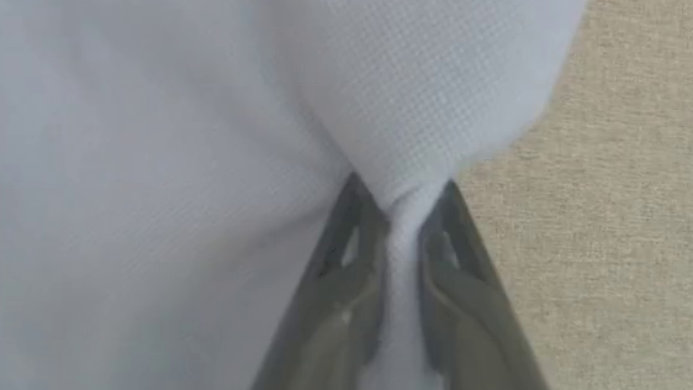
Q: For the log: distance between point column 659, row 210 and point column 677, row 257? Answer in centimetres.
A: 1.9 centimetres
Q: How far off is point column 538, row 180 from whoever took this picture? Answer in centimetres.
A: 21.0 centimetres
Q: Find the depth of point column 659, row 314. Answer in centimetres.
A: 22.3 centimetres
